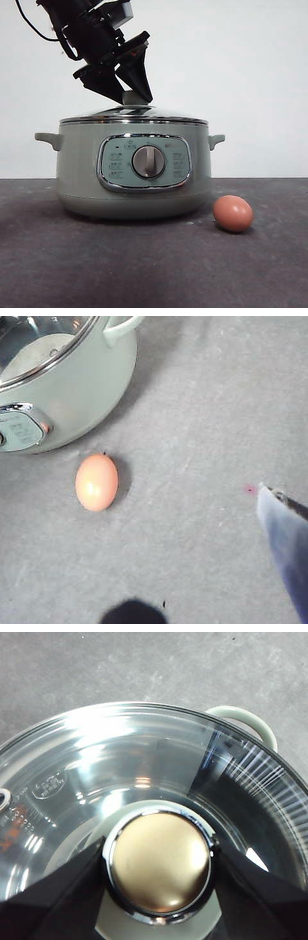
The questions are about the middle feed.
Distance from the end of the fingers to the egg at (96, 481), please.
10.6 inches
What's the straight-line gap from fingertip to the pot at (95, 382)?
10.9 inches
